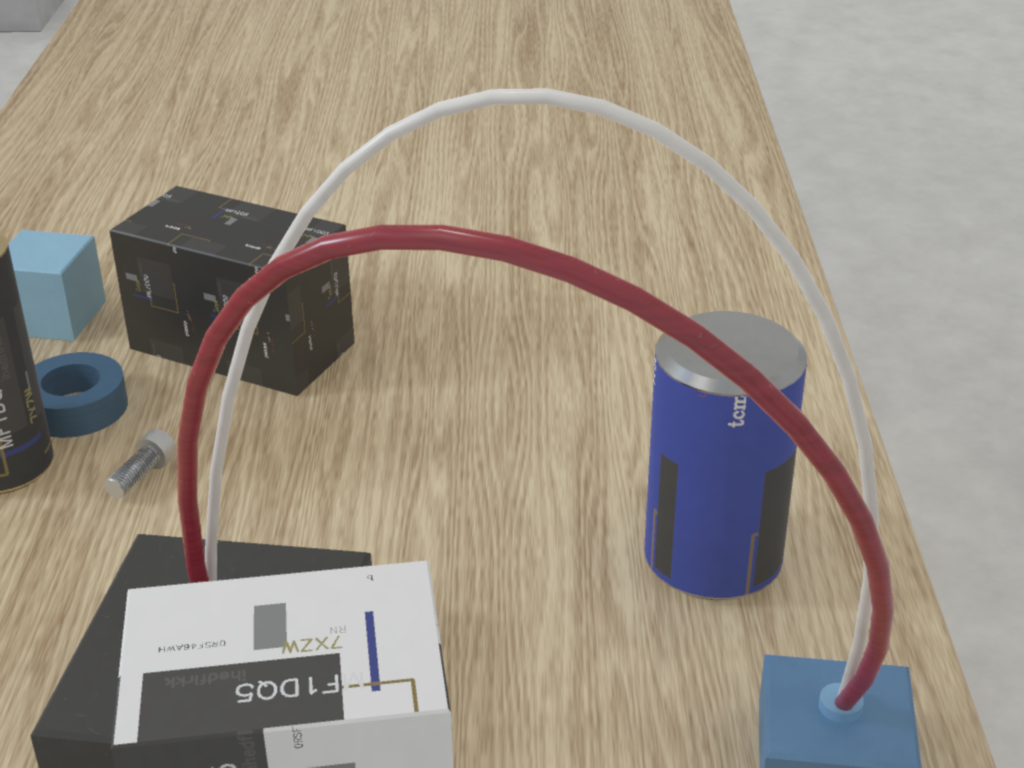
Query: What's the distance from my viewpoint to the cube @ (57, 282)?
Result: 86.8cm
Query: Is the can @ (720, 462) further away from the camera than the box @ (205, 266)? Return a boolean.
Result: False
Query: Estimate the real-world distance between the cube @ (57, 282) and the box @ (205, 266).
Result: 10.7cm
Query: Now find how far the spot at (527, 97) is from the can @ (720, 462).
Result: 24.6cm
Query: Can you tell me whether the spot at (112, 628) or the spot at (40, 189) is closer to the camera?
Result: The spot at (112, 628)
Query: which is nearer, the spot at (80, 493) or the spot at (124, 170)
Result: The spot at (80, 493)
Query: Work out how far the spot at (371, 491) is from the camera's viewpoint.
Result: 76.8cm
